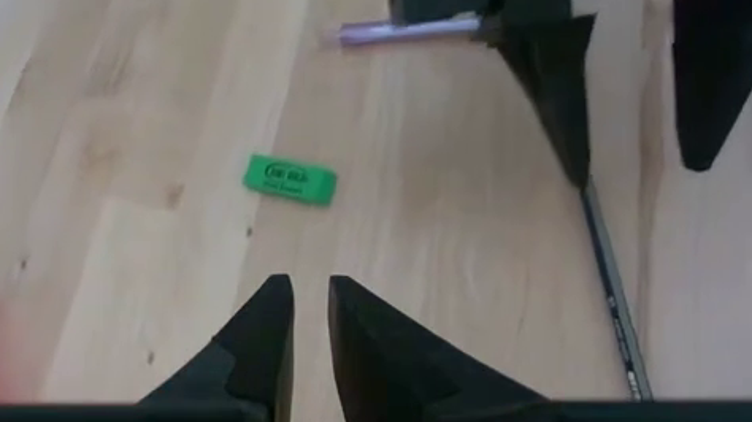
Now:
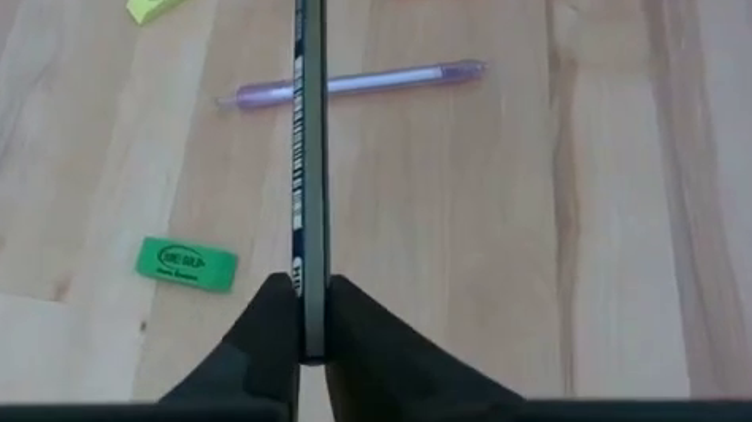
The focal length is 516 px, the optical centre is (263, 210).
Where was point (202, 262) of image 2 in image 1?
[305, 177]
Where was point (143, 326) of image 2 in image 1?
[249, 231]
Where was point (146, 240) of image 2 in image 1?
[253, 157]
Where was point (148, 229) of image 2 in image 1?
[254, 148]
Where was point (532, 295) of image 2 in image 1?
[613, 223]
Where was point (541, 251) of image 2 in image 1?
[625, 184]
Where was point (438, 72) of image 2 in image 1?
hidden
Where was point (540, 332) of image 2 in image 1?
[619, 255]
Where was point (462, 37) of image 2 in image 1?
out of view
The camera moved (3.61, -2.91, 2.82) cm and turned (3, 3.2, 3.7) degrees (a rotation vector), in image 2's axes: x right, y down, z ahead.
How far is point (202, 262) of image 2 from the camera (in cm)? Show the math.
Match in image 1: (305, 177)
Lens distortion: small
Without the rotation = (305, 177) rotated by (-3, -3.2, -3.7) degrees = (275, 202)
Disparity in x = 275 - 202 = 73 px
Pixels from centre = 275 - 263 = 12 px
Depth = (focal length · move right - pixels from centre · move ahead) / disparity = (516 · 3.61 - 12 · 2.82) / 73 = (1862.76 - 33.84) / 73 = 1828.92 / 73 = 25.1 cm
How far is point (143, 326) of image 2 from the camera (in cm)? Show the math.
Match in image 1: (249, 231)
Lens distortion: small
Without the rotation = (249, 231) rotated by (-3, -3.2, -3.7) degrees = (222, 260)
Disparity in x = 222 - 143 = 79 px
Pixels from centre = 222 - 263 = -41 px
Depth = (focal length · move right - pixels from centre · move ahead) / disparity = (516 · 3.61 - (-41) · 2.82) / 79 = (1862.76 - (-115.62)) / 79 = 1978.38 / 79 = 25.0 cm
